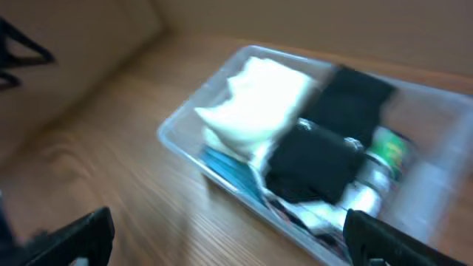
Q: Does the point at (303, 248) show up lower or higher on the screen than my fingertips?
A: In the photo, the point at (303, 248) appears lower than the fingertips.
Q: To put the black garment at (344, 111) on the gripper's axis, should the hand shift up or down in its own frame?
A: It's down in the gripper's frame.
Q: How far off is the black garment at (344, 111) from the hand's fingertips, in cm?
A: About 28.8cm from the black garment at (344, 111).
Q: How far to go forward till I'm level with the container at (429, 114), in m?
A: 0.247m in the pointing direction.
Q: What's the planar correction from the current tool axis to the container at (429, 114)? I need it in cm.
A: Move 27.6cm to the right and 4.7cm down.
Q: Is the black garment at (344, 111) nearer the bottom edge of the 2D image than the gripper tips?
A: No.
